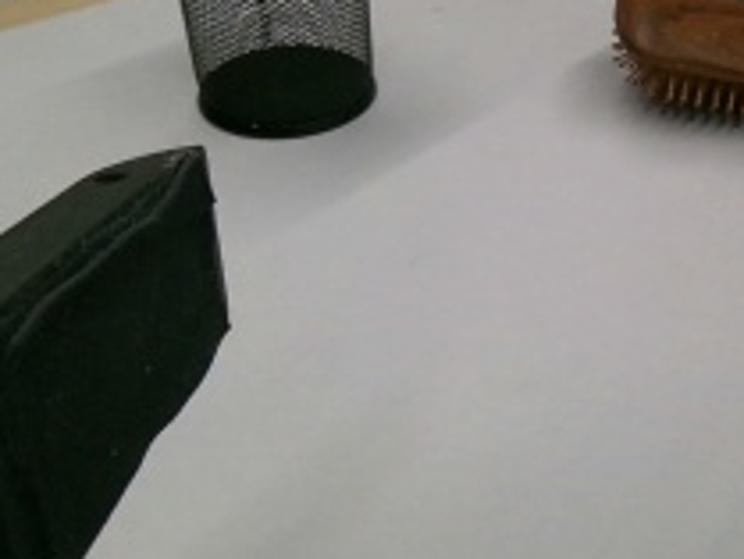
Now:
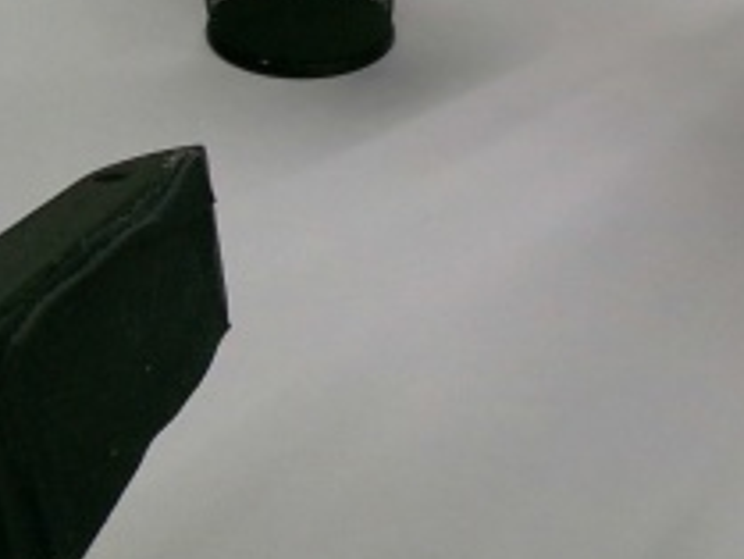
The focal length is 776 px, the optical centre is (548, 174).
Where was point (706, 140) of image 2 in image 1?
[683, 162]
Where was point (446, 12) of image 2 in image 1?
[426, 62]
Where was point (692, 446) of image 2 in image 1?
[682, 455]
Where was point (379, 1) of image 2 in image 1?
[358, 59]
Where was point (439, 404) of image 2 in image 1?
[438, 435]
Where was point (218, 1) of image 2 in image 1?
[207, 72]
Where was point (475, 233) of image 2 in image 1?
[464, 270]
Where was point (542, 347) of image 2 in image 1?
[534, 373]
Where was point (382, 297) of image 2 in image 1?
[378, 339]
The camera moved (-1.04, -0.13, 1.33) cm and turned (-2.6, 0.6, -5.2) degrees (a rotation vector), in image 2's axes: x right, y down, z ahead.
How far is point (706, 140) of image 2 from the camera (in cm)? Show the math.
Same point in image 1: (683, 162)
Lens distortion: small
Without the rotation = (683, 162) rotated by (2.6, -0.6, 5.2) degrees = (677, 139)
Disparity in x = 677 - 706 = -29 px
Pixels from centre = 677 - 548 = 129 px
Depth = (focal length × move right - pixels from centre × move ahead) / disparity = (776 × (-1.04) - 129 × 1.33) / (-29) = (-807.04 - 171.57) / (-29) = -978.61 / (-29) = 33.7 cm
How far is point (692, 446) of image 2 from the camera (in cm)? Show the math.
Same point in image 1: (682, 455)
Lens distortion: small
Without the rotation = (682, 455) rotated by (2.6, -0.6, 5.2) degrees = (648, 426)
Disparity in x = 648 - 692 = -44 px
Pixels from centre = 648 - 548 = 100 px
Depth = (focal length × move right - pixels from centre × move ahead) / disparity = (776 × (-1.04) - 100 × 1.33) / (-44) = (-807.04 - 133) / (-44) = -940.04 / (-44) = 21.4 cm
